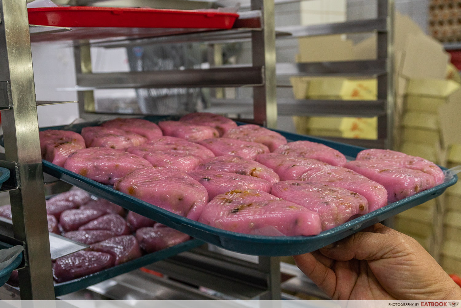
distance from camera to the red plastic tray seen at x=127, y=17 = 38 inches
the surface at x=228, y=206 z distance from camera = 31 inches
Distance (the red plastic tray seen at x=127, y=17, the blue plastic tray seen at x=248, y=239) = 16 inches
